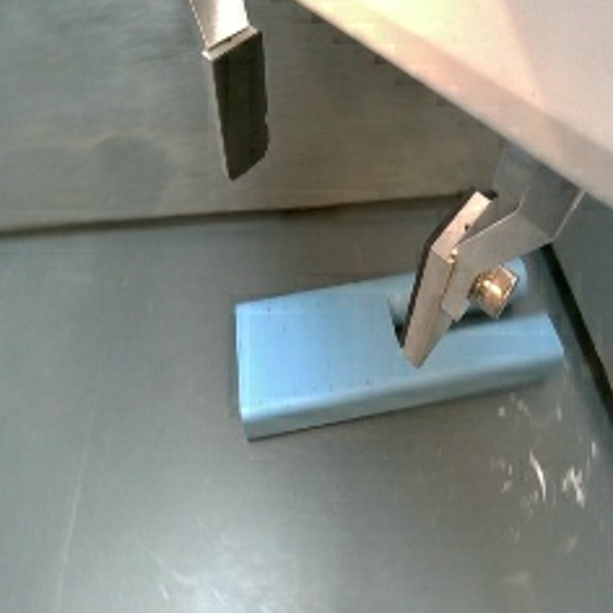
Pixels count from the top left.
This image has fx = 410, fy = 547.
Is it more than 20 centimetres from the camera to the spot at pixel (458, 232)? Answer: No
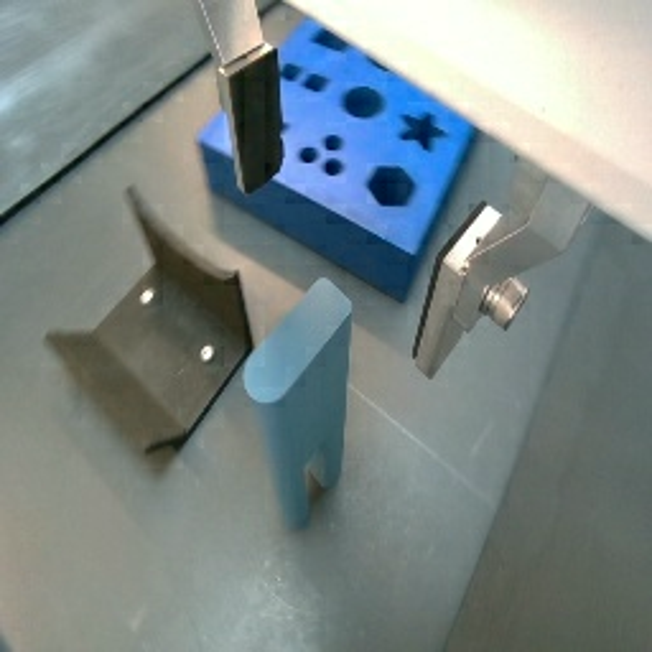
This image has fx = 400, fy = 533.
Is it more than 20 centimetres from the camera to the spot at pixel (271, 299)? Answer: Yes
